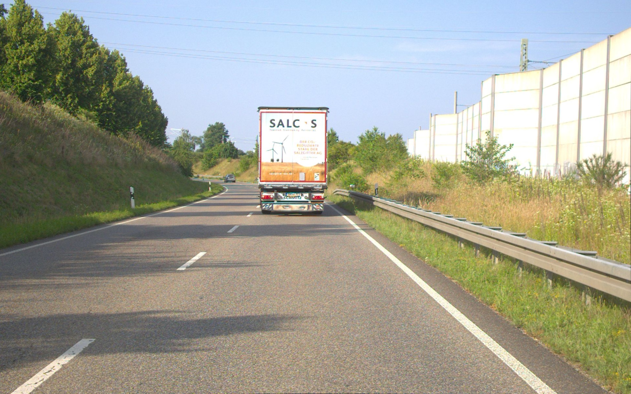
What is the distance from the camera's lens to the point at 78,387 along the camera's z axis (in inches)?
313

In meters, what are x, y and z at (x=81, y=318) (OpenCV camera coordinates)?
(-2.40, 1.29, 11.66)

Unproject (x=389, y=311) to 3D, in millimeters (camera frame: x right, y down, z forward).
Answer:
(848, 1320, 12605)

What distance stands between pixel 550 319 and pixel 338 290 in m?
4.00

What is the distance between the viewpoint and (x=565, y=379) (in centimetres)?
851

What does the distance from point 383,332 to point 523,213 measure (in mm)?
15754

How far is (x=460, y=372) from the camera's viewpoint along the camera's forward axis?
8.78 m

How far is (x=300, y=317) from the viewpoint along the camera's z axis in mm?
11897

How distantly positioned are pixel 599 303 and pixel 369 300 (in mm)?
2743

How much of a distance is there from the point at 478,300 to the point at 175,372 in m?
5.87

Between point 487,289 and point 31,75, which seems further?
point 31,75

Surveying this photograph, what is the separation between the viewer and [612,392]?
26.2ft

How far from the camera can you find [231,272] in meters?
17.2

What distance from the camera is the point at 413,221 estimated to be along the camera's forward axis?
32.3m

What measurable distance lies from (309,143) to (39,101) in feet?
94.7

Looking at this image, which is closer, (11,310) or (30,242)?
(11,310)

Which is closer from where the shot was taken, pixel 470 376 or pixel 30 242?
pixel 470 376

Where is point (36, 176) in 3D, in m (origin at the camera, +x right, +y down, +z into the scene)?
(-10.94, -0.64, 44.58)

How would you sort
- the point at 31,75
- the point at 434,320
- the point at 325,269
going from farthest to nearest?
the point at 31,75 > the point at 325,269 > the point at 434,320

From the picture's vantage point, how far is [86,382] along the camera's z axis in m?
8.14

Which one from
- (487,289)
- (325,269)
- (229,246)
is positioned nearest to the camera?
(487,289)

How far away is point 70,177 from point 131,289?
36.6m

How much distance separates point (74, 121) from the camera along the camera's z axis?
69.6m
